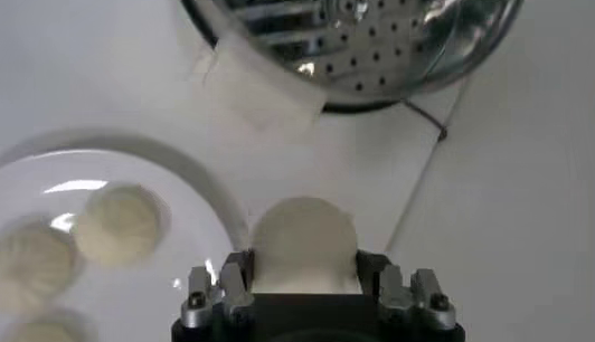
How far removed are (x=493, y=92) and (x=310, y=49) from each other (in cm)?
37.0

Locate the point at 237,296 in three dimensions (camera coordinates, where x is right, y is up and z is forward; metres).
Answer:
(-0.026, -0.054, 0.157)

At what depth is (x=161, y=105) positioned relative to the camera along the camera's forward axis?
0.41 metres

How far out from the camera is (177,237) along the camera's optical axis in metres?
0.41

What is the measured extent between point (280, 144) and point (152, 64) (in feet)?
0.56

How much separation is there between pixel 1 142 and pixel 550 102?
29.27 inches

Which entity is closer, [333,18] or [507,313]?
[333,18]

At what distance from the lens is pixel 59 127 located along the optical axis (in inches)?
14.98

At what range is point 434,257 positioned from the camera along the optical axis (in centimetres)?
52.1

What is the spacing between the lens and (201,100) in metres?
0.43

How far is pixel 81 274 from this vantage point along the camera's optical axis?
15.00 inches

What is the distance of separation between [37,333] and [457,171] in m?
0.55

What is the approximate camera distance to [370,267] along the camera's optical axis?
21.7 cm

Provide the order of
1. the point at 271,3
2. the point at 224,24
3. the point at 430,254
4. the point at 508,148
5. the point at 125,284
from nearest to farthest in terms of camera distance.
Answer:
1. the point at 224,24
2. the point at 271,3
3. the point at 125,284
4. the point at 430,254
5. the point at 508,148

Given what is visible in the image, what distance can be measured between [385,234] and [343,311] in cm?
35.6

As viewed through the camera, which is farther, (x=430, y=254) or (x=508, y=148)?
(x=508, y=148)

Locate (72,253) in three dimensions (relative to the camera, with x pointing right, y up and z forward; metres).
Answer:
(-0.235, -0.086, 0.378)

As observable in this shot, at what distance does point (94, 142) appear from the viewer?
391 mm

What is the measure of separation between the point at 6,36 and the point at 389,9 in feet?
1.25

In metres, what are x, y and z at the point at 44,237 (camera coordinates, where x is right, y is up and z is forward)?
(-0.251, -0.066, 0.357)

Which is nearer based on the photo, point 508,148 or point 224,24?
point 224,24

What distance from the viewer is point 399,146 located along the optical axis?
50.8cm

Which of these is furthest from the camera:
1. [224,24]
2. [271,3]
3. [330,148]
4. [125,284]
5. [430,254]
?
[430,254]
